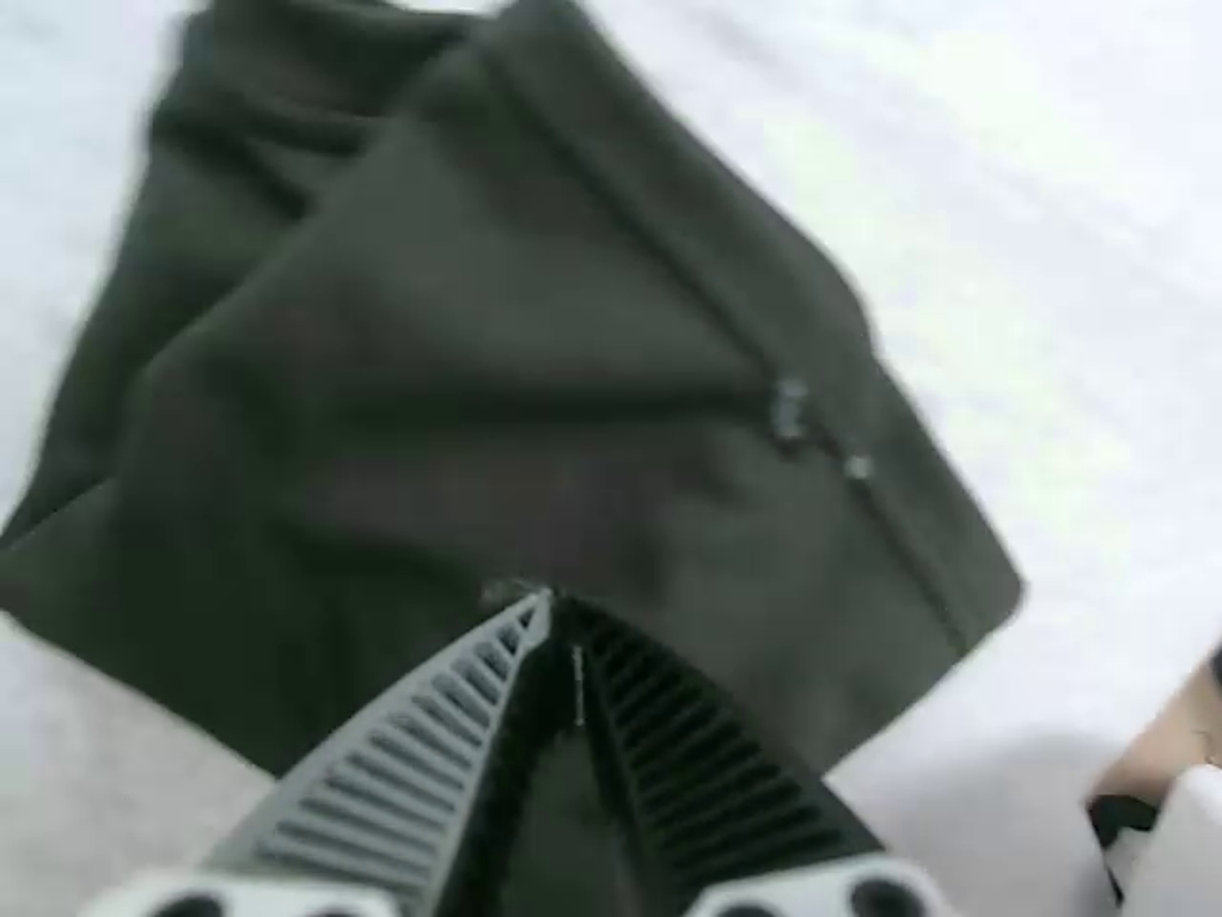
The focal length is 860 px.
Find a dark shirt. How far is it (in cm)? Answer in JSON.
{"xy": [476, 346], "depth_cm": 17.0}
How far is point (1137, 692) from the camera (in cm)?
20.0
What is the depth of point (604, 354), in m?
0.172
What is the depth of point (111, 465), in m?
0.187
